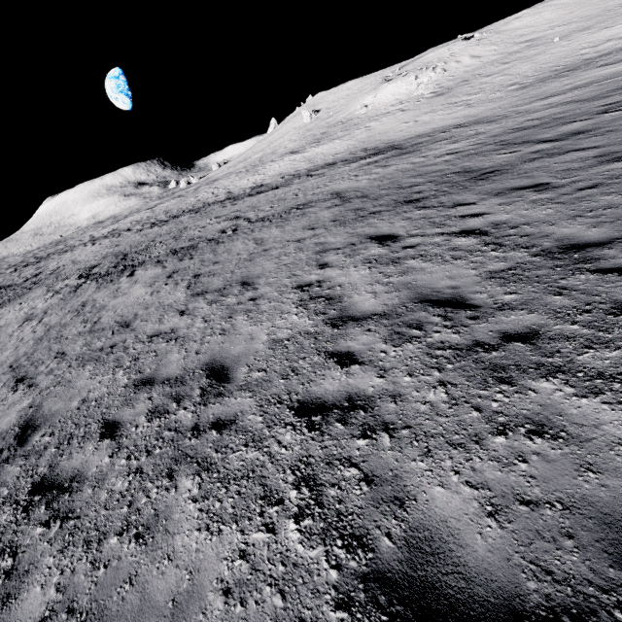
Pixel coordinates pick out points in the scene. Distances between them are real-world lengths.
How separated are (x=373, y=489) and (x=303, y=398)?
1.61 metres

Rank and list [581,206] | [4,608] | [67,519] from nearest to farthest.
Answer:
[4,608] → [67,519] → [581,206]

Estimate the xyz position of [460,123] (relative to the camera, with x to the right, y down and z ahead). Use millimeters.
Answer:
(11138, -13968, 23219)

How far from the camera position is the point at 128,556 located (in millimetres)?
3143

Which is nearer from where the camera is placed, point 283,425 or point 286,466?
point 286,466

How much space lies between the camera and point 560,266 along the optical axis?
4969 millimetres

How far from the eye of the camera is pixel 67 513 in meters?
3.91

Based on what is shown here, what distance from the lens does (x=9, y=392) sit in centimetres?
813

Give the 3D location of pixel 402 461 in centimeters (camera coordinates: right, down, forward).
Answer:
(90, 146, 303)

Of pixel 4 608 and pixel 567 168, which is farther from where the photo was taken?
pixel 567 168

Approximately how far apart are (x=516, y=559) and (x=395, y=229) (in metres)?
7.99

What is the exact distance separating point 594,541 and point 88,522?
490 centimetres

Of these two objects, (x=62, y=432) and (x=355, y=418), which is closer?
(x=355, y=418)

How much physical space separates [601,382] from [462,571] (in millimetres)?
2282

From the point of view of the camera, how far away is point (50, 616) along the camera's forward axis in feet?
9.48

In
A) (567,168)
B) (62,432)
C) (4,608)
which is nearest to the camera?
(4,608)

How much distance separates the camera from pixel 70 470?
4621 mm

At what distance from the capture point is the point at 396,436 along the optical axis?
3.29 m

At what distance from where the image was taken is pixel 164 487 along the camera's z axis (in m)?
3.76

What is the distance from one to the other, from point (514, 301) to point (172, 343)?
692cm

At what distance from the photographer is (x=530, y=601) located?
1.95 m

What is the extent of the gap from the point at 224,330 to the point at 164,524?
164 inches

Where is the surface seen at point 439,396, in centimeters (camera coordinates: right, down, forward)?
(147, 97, 356)
